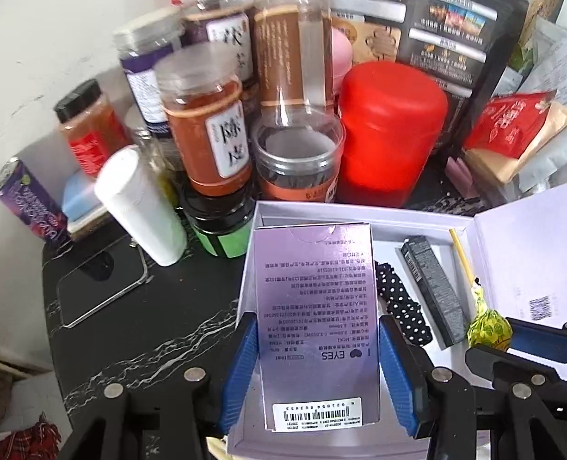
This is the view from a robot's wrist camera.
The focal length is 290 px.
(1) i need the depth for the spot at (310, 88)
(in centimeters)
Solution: 18.6cm
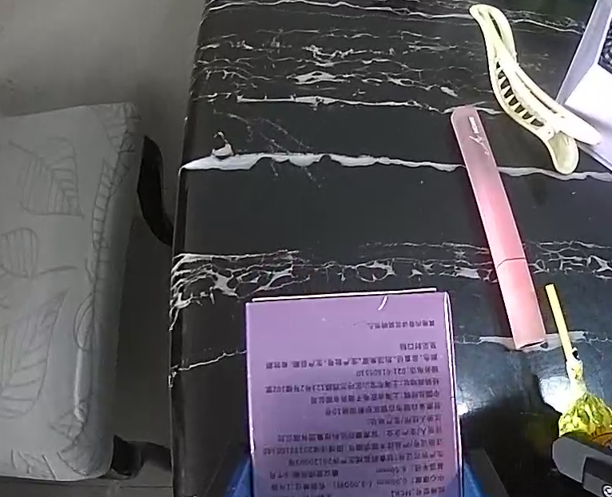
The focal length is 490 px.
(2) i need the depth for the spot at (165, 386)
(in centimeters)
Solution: 89.9cm
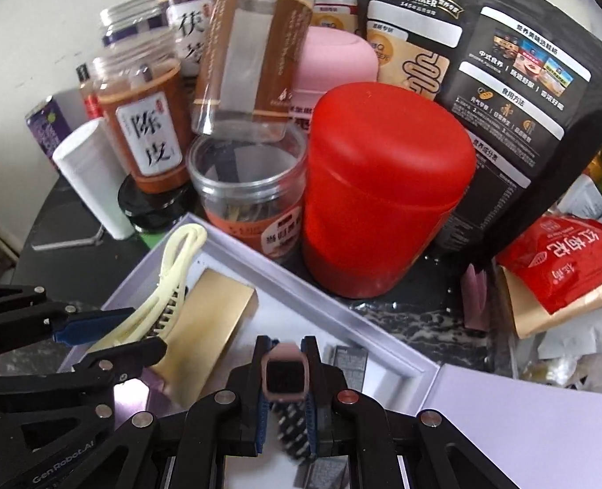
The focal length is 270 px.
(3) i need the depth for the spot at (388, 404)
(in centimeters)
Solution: 17.9cm
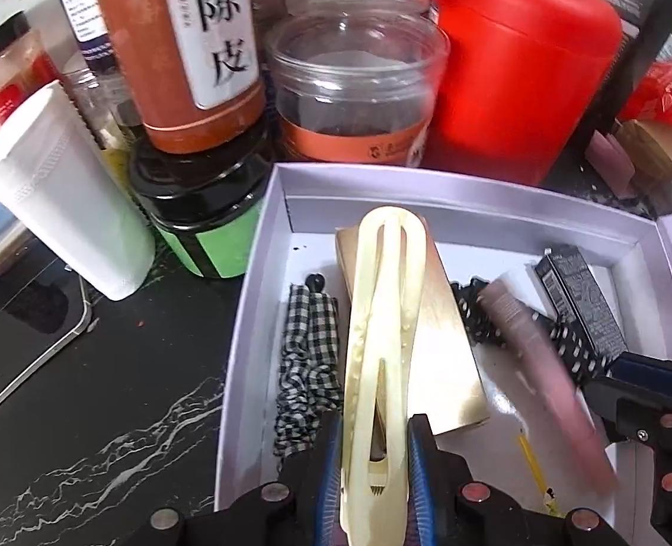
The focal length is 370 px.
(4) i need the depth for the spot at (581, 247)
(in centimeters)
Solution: 18.7cm
